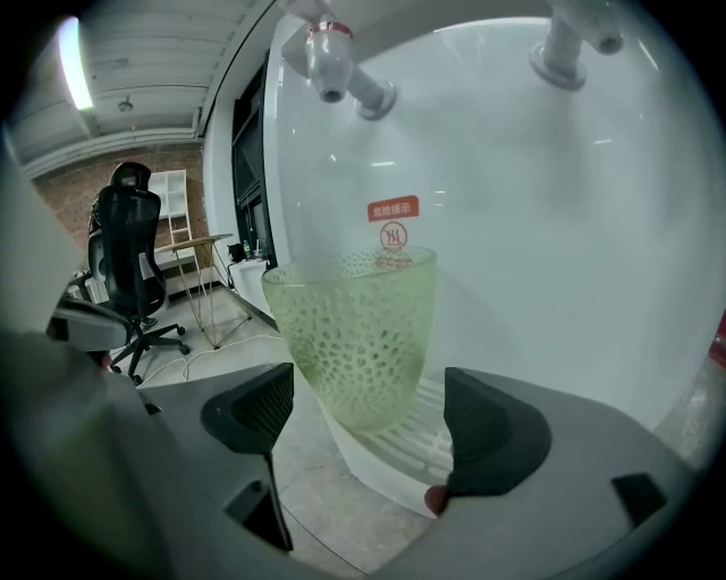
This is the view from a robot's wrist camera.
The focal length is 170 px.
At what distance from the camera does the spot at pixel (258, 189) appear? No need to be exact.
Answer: 4 ft
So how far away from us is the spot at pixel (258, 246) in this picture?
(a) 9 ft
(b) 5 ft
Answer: (b)
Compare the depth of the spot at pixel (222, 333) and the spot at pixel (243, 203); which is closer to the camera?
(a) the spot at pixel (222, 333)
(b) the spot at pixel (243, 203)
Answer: (a)
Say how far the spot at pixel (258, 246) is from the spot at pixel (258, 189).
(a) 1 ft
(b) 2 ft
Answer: (b)
